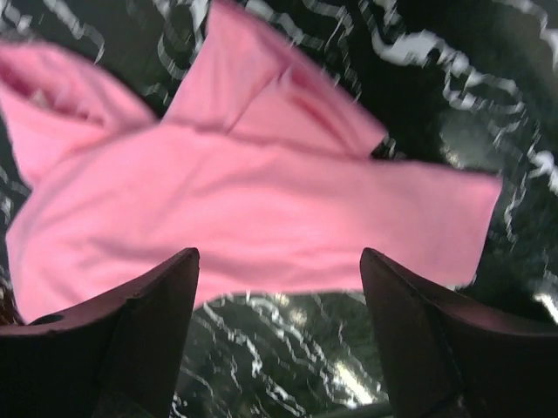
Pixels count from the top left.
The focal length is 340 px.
Operator: How much approach distance remains between the fingertips and the pink cloth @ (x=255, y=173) (cm)?
Robot: 8.4 cm
